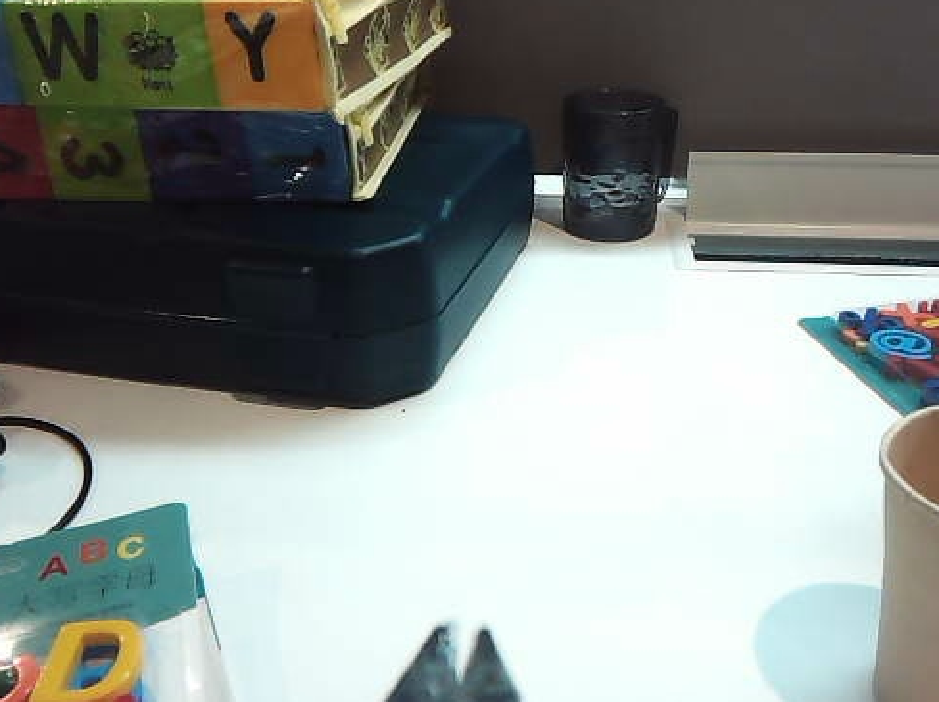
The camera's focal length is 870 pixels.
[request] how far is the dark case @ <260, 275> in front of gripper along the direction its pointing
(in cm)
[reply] 30.8
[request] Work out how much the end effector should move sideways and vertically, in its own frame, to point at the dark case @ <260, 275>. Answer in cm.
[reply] left 13.0 / down 10.6
